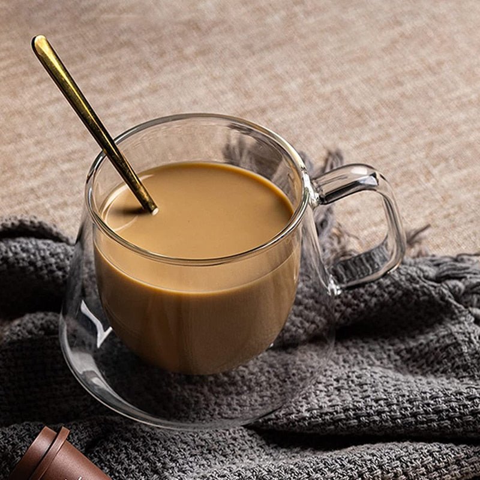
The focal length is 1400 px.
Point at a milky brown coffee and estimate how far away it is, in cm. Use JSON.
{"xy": [189, 286], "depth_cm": 46.9}
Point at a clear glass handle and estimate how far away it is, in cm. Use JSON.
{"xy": [395, 231], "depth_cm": 52.9}
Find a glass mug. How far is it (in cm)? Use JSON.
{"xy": [201, 315], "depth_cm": 47.9}
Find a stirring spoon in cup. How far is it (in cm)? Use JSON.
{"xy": [90, 119], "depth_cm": 46.7}
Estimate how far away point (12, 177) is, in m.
0.62
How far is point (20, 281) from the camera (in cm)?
54.5
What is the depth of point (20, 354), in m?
0.53
